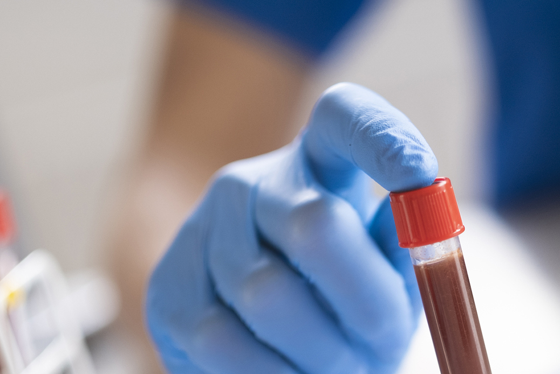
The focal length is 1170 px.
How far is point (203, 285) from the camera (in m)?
0.44
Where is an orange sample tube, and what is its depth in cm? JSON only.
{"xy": [457, 330], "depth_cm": 35.6}
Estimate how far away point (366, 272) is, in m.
0.41
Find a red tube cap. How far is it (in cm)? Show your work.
Pixel: (426, 214)
Edge pixels: (397, 227), (456, 201)
Size in the image = √((456 - 397)² + (227 - 201)²) = 64 px
Actual size ≈ 1.9 cm
Depth = focal length × actual size / size in the image = 1170 × 1.9 / 64 = 34.7 cm
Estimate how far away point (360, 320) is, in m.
0.42
